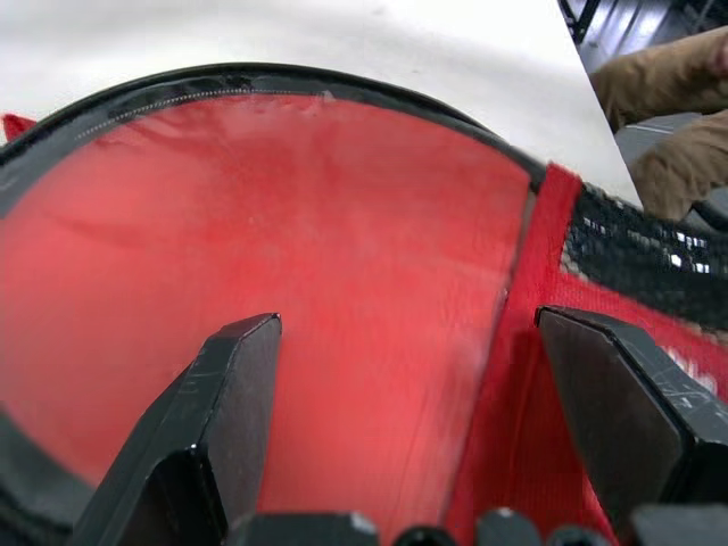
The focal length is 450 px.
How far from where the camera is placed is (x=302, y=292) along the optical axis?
0.119 m

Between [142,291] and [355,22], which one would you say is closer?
[142,291]

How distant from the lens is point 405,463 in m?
0.094

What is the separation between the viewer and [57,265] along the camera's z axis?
4.65 inches

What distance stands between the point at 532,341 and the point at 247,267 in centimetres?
7.6

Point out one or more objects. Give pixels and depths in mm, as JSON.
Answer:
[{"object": "red fabric", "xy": [375, 262], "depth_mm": 126}]

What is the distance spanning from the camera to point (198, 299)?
0.114m

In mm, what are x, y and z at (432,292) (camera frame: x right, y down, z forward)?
(18, 5, 121)

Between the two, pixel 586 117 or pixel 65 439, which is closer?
pixel 65 439

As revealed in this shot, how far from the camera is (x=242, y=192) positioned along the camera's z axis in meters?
0.140

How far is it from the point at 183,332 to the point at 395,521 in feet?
0.207

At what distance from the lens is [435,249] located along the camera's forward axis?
5.07 inches

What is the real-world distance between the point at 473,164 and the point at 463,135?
1.5 cm

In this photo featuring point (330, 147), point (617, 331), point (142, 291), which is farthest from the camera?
point (330, 147)

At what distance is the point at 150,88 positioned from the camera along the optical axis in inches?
6.32

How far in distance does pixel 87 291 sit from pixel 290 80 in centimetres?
10.7

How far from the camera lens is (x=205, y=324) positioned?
0.108 meters

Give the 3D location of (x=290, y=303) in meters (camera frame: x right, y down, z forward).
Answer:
(-0.019, 0.007, 0.116)
